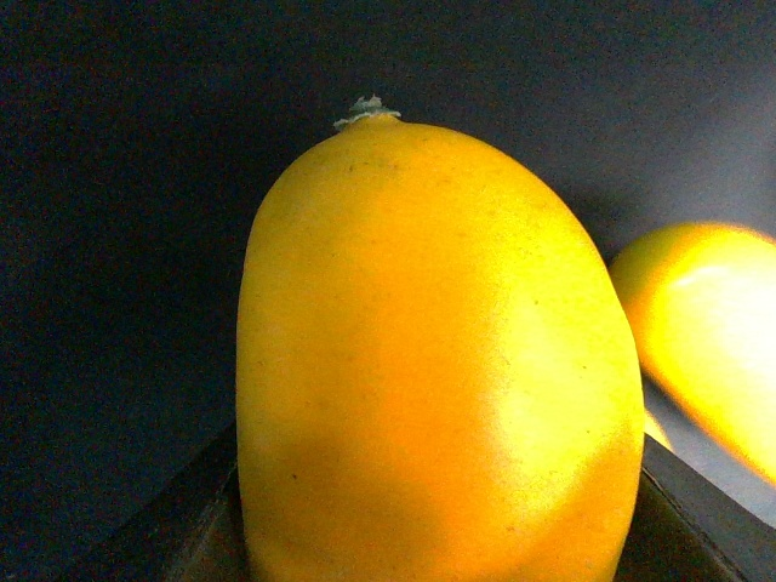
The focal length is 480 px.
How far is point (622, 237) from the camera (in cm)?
17.8
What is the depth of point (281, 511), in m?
0.064
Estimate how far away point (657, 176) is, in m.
0.179
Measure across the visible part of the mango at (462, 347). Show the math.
Actual size ≈ 5.9 cm
Endpoints: (238, 347), (634, 347)
Size in pixels = 634 - 238 = 396 px
